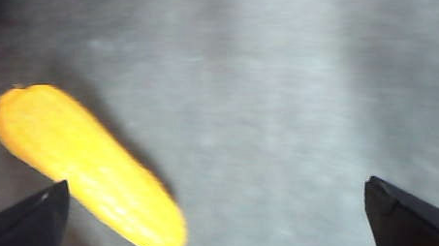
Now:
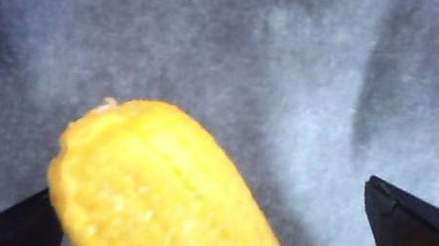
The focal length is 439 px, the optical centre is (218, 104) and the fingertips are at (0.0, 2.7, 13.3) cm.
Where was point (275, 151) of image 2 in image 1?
[111, 107]
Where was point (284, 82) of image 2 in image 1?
[105, 73]
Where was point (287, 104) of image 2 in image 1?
[109, 83]
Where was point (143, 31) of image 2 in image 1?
[27, 59]
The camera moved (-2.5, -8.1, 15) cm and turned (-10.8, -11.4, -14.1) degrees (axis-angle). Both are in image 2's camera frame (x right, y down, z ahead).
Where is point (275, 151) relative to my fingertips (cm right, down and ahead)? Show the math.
Match in image 1: (111, 107)
Lens distortion: small
With the camera's turn undone = (111, 107) rotated by (10.8, 11.4, 14.1) degrees = (211, 9)
Shift in y = 9 - 151 = -142 px
Pixels from centre = 9 - 104 = -95 px
Depth = (focal length * move down - pixels from centre * move ahead) / shift = (439 * (-8.1) - (-95) * 15) / (-142) = (-3555.9 - (-1425)) / (-142) = -2130.9 / (-142) = 15.0 cm
Right of the camera = (x - centre x) * depth / focal length = (275 - 218) * 15.0 / 439 = 1.9 cm
Down from the camera = (y - centre y) * depth / focal length = (151 - 104) * 15.0 / 439 = 1.6 cm
Offset = (right, down, depth) - fingertips = (1.9, 1.6, 15.0) - (0.0, 2.7, 13.3) = (1.9, -1.1, 1.7) cm
If I closed now, would that point be between the fingertips? no
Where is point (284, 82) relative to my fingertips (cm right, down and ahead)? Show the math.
Match in image 1: (105, 73)
Lens distortion: small
With the camera's turn undone = (105, 73) rotated by (10.8, 11.4, 14.1) degrees = (213, -26)
Shift in y = -26 - 82 = -108 px
Pixels from centre = -26 - 104 = -130 px
Depth = (focal length * move down - pixels from centre * move ahead) / shift = (439 * (-8.1) - (-130) * 15) / (-108) = (-3555.9 - (-1950)) / (-108) = -1605.9 / (-108) = 14.9 cm
Right of the camera = (x - centre x) * depth / focal length = (284 - 218) * 14.9 / 439 = 2.2 cm
Down from the camera = (y - centre y) * depth / focal length = (82 - 104) * 14.9 / 439 = -0.7 cm
Offset = (right, down, depth) - fingertips = (2.2, -0.7, 14.9) - (0.0, 2.7, 13.3) = (2.2, -3.4, 1.6) cm
If I closed now, would that point be between the fingertips? no
